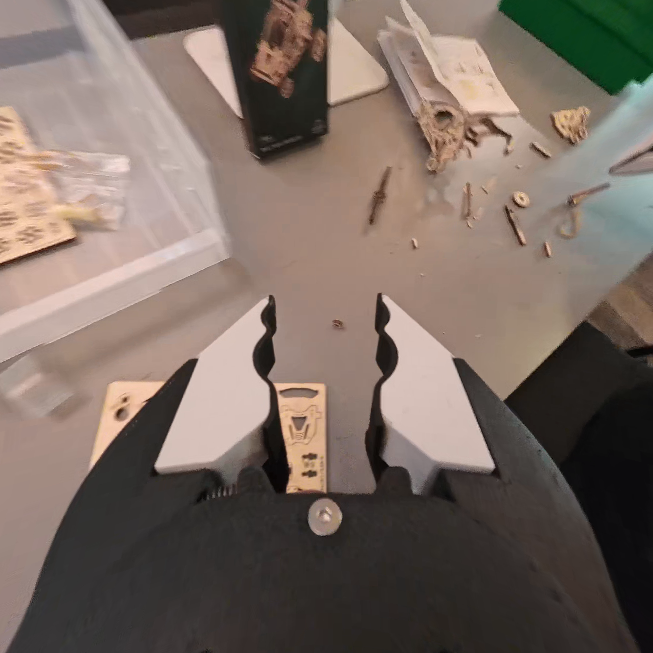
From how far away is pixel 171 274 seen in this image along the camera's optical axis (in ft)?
0.685

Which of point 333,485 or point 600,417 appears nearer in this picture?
point 333,485

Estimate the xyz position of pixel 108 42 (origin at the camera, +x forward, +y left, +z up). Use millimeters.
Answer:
(207, 165, 215)

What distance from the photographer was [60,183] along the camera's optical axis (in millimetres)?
247

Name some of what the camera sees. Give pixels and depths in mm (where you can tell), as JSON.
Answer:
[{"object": "flat pale laser-cut plywood sheet", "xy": [304, 424], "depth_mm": 223}, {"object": "upright dark cardboard kit box", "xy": [282, 70], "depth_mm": 249}, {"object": "clear plastic storage box", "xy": [106, 177]}]

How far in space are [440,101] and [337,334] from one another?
0.344 metres

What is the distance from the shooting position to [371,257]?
0.939ft

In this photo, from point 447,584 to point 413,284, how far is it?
266 millimetres

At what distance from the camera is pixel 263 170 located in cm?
29.9

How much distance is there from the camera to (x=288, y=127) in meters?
0.288

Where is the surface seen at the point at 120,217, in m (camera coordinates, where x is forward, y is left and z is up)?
(0.253, 0.190, 0.100)

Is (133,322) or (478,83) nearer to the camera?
(133,322)

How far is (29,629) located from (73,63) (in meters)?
0.484

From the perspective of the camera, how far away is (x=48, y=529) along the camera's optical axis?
0.179 m

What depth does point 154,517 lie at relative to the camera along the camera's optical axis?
52 millimetres

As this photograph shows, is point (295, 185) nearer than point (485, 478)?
No

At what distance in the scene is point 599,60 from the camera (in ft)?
1.470

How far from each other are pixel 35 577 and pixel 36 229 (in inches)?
10.06
